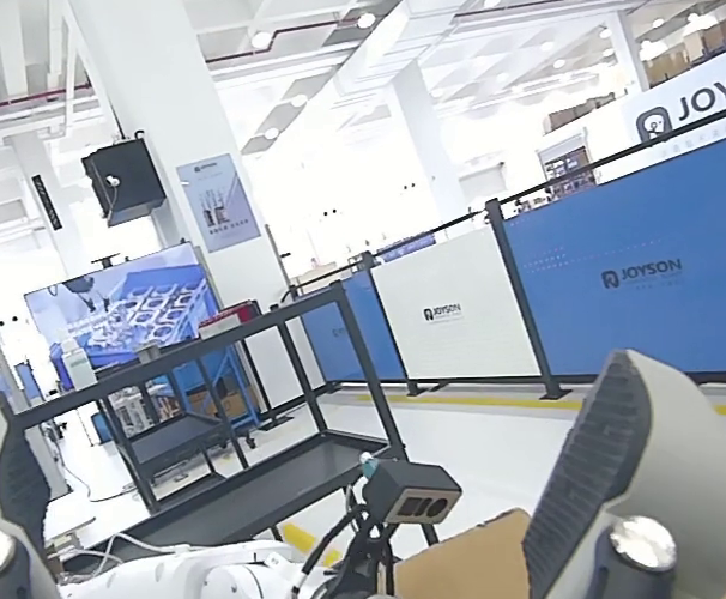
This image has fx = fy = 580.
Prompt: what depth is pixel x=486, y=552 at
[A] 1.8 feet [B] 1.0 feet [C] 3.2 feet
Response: [A] 1.8 feet

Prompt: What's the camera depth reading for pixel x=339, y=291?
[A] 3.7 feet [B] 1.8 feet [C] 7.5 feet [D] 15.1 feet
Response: [A] 3.7 feet

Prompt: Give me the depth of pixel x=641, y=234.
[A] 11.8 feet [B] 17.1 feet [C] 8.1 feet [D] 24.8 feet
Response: [C] 8.1 feet

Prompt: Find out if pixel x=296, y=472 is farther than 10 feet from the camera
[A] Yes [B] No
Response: [B] No

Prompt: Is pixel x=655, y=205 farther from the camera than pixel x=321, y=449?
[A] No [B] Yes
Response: [B] Yes

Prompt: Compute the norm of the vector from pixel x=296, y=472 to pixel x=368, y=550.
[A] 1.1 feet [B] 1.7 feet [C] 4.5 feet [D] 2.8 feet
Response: [D] 2.8 feet

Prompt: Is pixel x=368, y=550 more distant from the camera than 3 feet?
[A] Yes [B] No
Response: [B] No

